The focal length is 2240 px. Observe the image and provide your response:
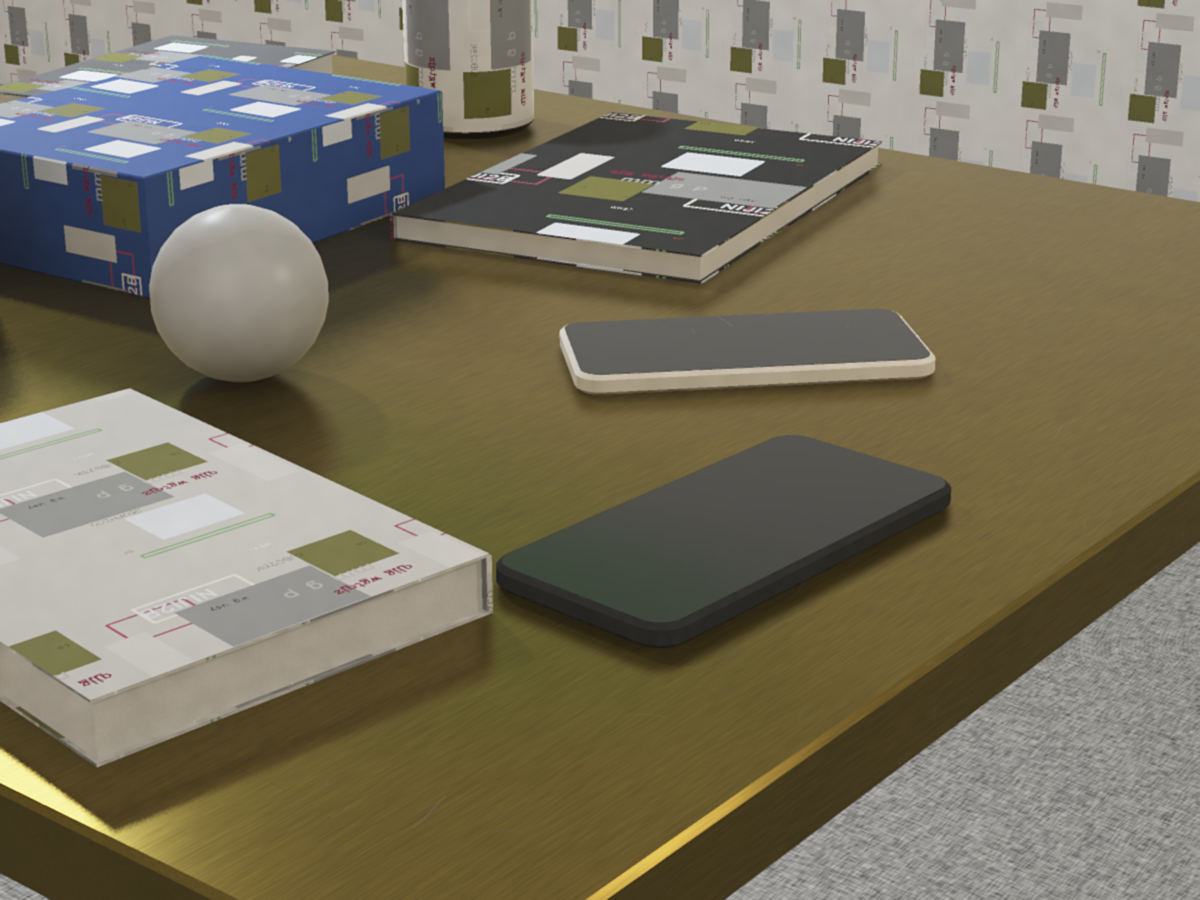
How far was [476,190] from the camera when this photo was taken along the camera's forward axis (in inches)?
43.87

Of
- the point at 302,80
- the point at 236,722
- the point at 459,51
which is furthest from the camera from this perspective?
the point at 459,51

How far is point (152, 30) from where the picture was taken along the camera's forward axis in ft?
16.513

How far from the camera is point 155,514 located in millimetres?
715

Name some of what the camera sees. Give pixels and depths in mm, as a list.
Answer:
- phone [743, 351]: 899 mm

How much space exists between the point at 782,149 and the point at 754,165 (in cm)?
3.8

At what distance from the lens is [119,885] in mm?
572

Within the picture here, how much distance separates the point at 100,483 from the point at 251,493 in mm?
52

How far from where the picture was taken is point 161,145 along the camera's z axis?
1027 mm

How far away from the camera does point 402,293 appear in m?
1.001

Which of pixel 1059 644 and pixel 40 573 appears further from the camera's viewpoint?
pixel 1059 644

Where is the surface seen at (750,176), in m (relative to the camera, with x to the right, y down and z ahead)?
(0.077, -0.139, 1.138)

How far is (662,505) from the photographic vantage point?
751 millimetres

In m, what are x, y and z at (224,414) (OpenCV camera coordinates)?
(-0.144, -0.014, 0.858)

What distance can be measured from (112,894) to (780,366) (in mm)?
394

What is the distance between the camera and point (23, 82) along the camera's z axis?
4.243 ft

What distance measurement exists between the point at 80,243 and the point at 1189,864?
4.714 ft

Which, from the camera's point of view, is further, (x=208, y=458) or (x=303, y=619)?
(x=208, y=458)
